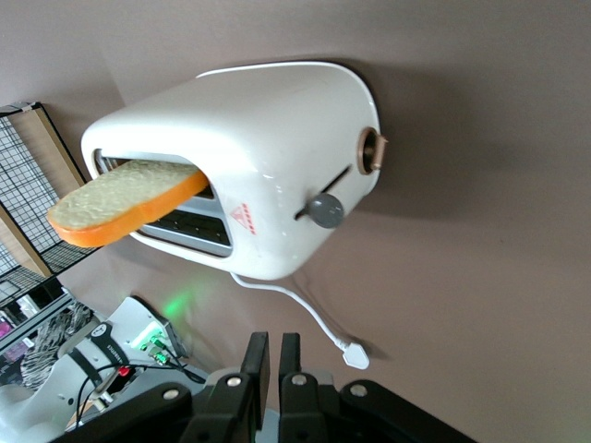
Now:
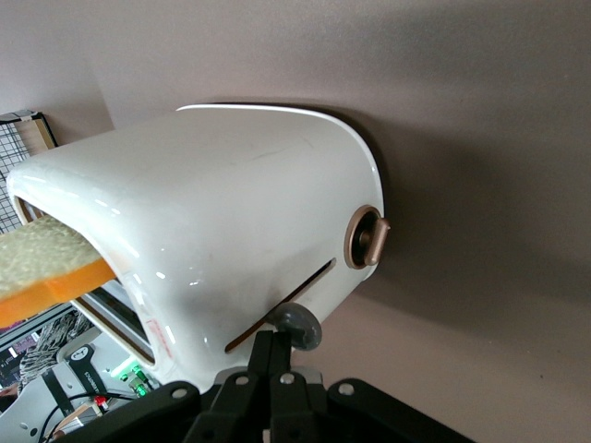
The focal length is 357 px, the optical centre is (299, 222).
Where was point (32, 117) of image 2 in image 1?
[32, 107]
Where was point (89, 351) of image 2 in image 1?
[107, 327]
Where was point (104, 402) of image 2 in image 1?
[128, 373]
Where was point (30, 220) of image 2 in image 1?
[100, 173]
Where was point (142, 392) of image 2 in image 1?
[163, 357]
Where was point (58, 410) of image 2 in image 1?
[89, 381]
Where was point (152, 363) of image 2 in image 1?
[226, 257]
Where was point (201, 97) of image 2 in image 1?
[216, 64]
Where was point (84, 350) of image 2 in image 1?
[102, 327]
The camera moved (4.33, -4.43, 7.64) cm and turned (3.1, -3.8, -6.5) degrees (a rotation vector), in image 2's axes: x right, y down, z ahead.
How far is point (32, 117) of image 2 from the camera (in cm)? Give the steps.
In image 1: (32, 107)
Lens distortion: small
Without the rotation = (32, 107) rotated by (-3.1, 3.8, 6.5) degrees = (84, 106)
Shift in x = 84 - 32 = 52 px
Pixels from centre = 84 - 299 = -215 px
Depth = (focal length * move right - pixels from centre * move ahead) / shift = (357 * 4.33 - (-215) * 7.64) / 52 = (1545.81 - (-1642.6)) / 52 = 3188.41 / 52 = 61.3 cm
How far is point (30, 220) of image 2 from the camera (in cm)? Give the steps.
In image 1: (100, 173)
Lens distortion: small
Without the rotation = (100, 173) rotated by (-3.1, 3.8, 6.5) degrees = (137, 174)
Shift in x = 137 - 30 = 107 px
Pixels from centre = 137 - 299 = -162 px
Depth = (focal length * move right - pixels from centre * move ahead) / shift = (357 * 4.33 - (-162) * 7.64) / 107 = (1545.81 - (-1237.68)) / 107 = 2783.49 / 107 = 26.0 cm
